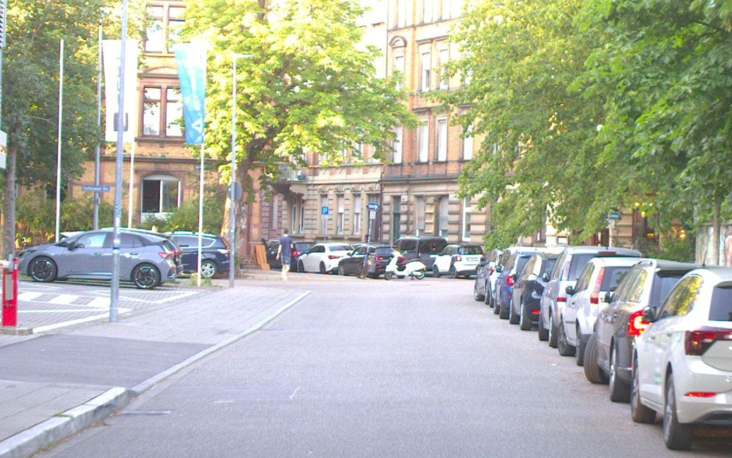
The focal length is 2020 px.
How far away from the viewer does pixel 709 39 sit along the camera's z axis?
84.2 ft

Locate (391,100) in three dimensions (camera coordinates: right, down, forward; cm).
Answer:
(96, -472, 7494)

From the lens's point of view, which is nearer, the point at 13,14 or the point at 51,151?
the point at 13,14

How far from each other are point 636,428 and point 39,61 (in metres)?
46.8

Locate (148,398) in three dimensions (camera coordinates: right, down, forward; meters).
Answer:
(-2.14, 1.65, 19.93)

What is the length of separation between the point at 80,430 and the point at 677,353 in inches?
190

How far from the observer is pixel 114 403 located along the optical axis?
17888mm

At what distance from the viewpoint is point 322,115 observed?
7381cm

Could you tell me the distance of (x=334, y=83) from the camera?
74925 mm

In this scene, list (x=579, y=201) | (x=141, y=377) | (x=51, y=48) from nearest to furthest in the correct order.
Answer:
(x=141, y=377) → (x=579, y=201) → (x=51, y=48)

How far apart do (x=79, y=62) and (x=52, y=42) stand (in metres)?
2.55

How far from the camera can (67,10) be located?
2445 inches

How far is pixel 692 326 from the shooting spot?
1611cm

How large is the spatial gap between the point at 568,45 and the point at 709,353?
33002 mm

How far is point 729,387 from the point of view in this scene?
1523 cm

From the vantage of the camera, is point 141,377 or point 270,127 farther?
point 270,127

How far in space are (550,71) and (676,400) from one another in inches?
1284

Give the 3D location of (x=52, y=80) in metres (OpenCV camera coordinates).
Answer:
(-9.06, -4.24, 58.64)

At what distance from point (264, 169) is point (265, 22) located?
550cm

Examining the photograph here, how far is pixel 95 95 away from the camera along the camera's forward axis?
209ft

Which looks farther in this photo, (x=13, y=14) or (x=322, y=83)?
(x=322, y=83)

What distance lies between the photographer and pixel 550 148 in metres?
48.7

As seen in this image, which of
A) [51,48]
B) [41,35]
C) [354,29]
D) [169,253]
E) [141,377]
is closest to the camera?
[141,377]
